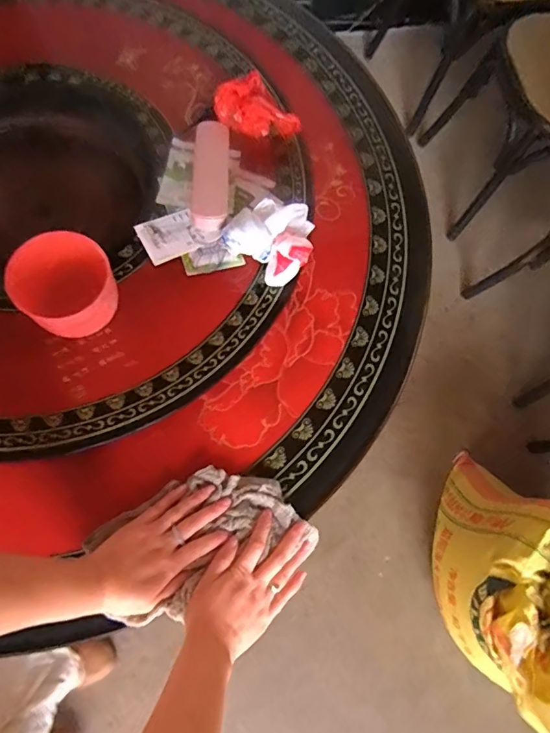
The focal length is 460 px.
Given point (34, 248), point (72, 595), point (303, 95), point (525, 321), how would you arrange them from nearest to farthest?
point (72, 595), point (34, 248), point (303, 95), point (525, 321)

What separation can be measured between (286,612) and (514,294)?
1.080 meters

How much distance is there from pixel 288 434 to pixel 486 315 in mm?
1074

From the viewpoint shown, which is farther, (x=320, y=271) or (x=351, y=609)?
(x=351, y=609)

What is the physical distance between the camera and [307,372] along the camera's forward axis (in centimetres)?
63.5

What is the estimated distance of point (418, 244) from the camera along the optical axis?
709mm

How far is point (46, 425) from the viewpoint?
1.778 feet

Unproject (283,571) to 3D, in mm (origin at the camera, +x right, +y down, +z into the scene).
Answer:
(10, 238, 539)

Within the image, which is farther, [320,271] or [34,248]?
[320,271]

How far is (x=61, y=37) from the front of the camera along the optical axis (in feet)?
2.702

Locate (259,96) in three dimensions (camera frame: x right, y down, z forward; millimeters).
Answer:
(-22, -377, 650)

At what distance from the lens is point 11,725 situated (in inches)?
33.10

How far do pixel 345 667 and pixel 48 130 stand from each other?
1.222 meters

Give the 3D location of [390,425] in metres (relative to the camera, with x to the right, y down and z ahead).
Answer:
(0.300, 0.154, 1.203)

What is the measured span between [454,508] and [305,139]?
0.916 meters

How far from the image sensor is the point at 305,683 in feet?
3.474

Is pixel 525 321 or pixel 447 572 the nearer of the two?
pixel 447 572

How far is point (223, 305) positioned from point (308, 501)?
0.274 m

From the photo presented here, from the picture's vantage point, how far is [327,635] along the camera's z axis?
3.587ft

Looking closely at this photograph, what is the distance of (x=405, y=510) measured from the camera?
117.2 centimetres

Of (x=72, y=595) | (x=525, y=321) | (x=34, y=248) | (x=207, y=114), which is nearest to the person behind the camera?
(x=72, y=595)

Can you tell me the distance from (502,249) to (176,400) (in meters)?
1.296

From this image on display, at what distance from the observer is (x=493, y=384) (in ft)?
3.914
